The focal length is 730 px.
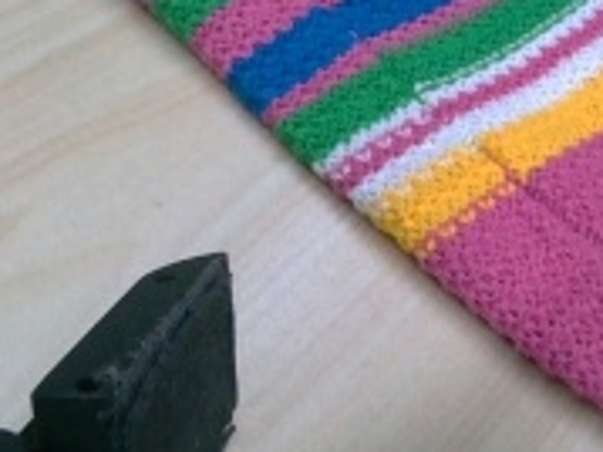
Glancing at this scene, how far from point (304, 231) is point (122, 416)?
3.80 inches

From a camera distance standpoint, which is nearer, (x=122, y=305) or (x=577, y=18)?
(x=122, y=305)

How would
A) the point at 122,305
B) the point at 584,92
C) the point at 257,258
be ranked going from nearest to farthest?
the point at 122,305
the point at 257,258
the point at 584,92

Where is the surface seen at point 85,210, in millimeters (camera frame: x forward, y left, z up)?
(164, 45, 3)

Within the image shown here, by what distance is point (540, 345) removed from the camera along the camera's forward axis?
141 millimetres

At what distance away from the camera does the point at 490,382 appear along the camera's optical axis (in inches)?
5.72

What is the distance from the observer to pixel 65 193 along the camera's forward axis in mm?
166

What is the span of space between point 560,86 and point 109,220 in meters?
0.113

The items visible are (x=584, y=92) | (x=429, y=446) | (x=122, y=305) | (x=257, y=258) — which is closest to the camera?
(x=122, y=305)

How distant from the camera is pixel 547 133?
0.170m

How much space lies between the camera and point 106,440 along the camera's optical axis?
69mm

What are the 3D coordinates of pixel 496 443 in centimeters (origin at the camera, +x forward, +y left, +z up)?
(13.8, -3.8, -4.3)

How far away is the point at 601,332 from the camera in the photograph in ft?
0.465

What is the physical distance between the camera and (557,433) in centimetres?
14.0

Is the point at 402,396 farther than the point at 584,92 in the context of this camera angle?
No

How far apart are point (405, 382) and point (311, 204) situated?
4.6 cm

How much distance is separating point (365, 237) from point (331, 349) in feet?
0.091

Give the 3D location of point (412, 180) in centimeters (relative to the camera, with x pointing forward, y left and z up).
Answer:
(16.0, -2.5, 1.0)

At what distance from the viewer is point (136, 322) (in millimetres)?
81

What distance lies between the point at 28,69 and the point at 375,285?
0.098 meters

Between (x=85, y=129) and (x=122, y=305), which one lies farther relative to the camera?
(x=85, y=129)

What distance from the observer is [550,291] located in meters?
0.146
